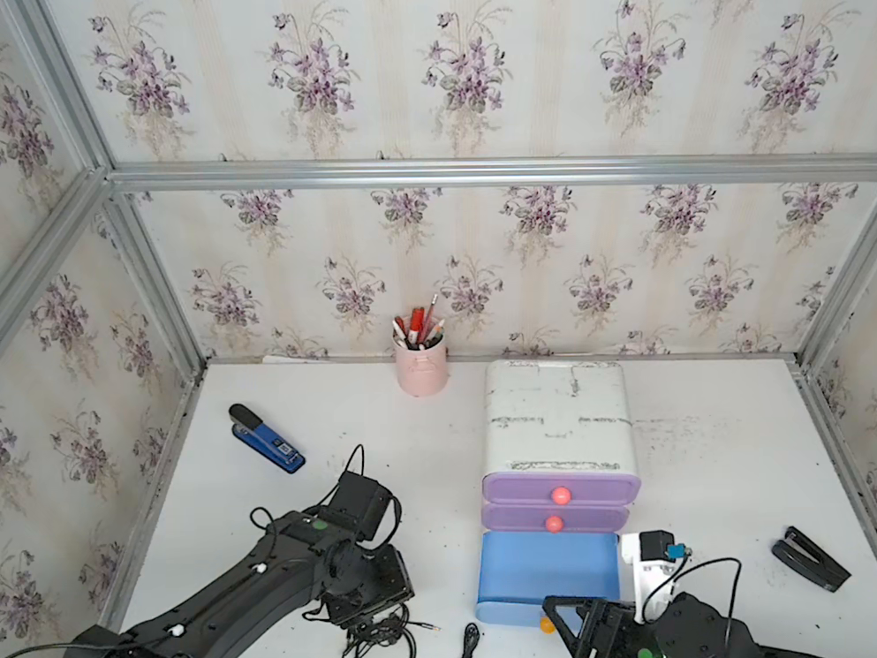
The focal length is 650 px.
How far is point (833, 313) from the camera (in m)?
1.17
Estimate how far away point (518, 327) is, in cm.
122.7
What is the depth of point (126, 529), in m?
1.05
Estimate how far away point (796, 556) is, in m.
0.94
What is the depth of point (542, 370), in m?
0.90
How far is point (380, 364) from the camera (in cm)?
124.8
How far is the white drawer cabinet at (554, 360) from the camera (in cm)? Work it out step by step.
Opposite edges: (486, 360), (621, 359)
Actual size: about 18.9 cm
Size in the image = sqrt((621 - 486)^2 + (360 - 359)^2) = 135 px
Distance = focal length * actual size / size in the image = 650 * 18.9 / 135 = 91.0 cm
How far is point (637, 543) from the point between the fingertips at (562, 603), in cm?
11.9
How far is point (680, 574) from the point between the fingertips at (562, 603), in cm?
14.7
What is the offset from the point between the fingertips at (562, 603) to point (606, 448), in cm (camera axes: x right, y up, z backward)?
7.2, 16.7, -12.1
